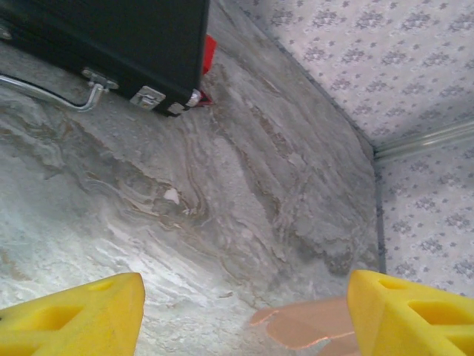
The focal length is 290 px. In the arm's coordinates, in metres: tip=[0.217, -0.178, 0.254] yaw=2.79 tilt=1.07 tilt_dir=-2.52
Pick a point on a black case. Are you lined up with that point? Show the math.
Black case: pixel (112, 38)
Where the gripper would land if it went straight down: (49, 286)
Error right in the image ≈ -0.009 m (measured in the arm's xy plane; from this camera angle, the point appears right of the landing spot)
Error up in the image ≈ 0.227 m
Image right, in the arm's axes = (cos(yaw), sin(yaw)) = (cos(2.79), sin(2.79)) = (-0.939, 0.344)
Image up, in the arm's axes = (-sin(yaw), cos(yaw)) = (-0.344, -0.939)
Move = error right × image right + error up × image up = -0.009 × (-0.939, 0.344) + 0.227 × (-0.344, -0.939) = (-0.070, -0.216) m
Target = tip + move = (0.217, -0.178) + (-0.070, -0.216) = (0.147, -0.394) m
Distance to move = √((-0.070)² + (-0.216)²) = 0.227 m
Lined up (within 0.02 m)? 0.227 ≥ 0.02, so no
